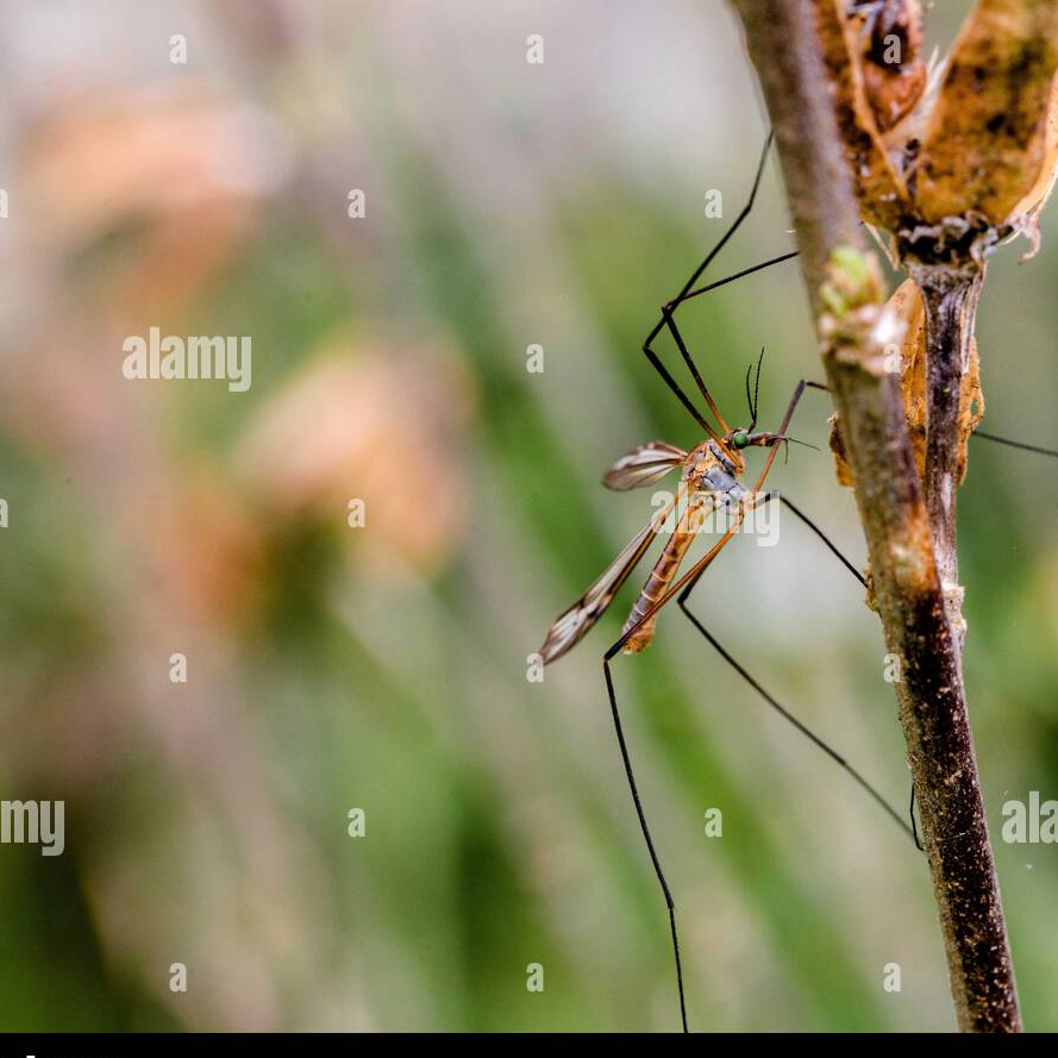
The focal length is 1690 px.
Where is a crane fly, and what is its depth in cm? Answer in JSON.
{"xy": [694, 513], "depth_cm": 12.0}
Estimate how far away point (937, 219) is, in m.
0.066
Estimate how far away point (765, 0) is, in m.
0.061
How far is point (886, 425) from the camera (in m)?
0.062
